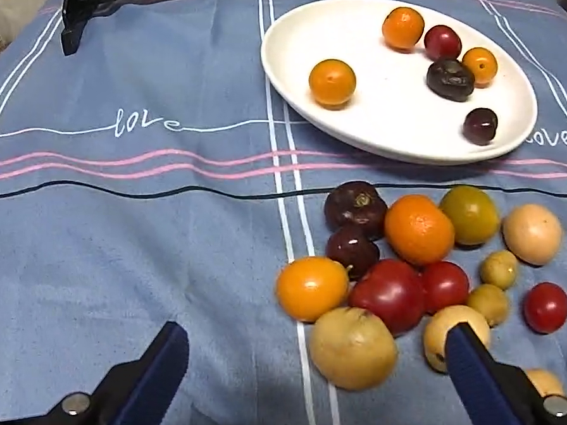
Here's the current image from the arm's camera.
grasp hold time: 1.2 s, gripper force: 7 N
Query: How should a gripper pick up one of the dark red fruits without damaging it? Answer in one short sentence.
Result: Close the fingers gently around its sides, since it may bruise or roll away.
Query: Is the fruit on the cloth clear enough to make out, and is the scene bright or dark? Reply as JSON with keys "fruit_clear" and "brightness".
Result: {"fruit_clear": true, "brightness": "bright"}
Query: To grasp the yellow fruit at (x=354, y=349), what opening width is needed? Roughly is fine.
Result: 4 cm
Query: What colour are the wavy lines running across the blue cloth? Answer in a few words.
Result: Pink, black and white
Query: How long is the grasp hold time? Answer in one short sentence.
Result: The grasp hold time is 1.2 s.
